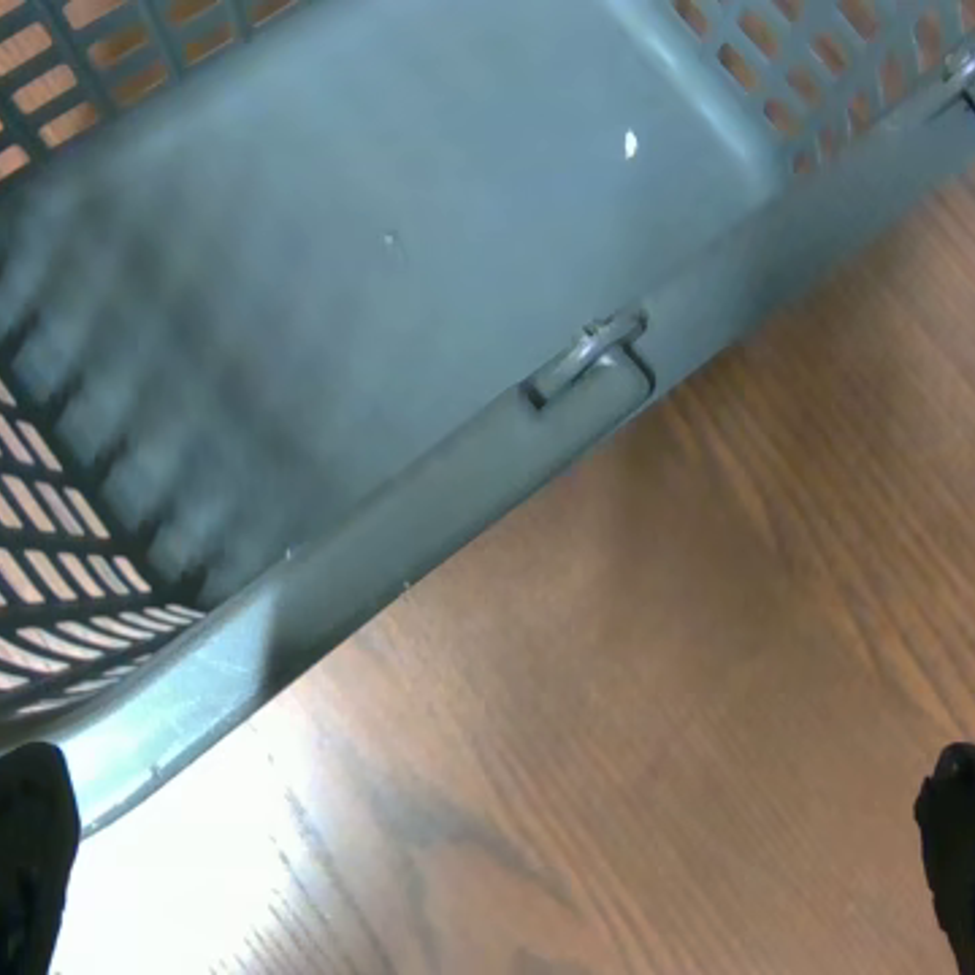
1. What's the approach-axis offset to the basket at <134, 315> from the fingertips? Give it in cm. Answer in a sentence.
Counting only the direction the gripper points, the basket at <134, 315> is ahead of the jaw tips by 32.8 cm.
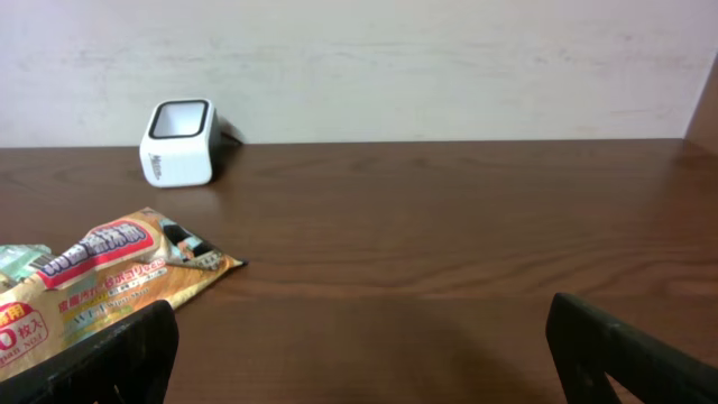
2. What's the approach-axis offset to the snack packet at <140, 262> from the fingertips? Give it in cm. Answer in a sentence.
Counting only the direction the gripper points, the snack packet at <140, 262> is ahead of the jaw tips by 17.4 cm.
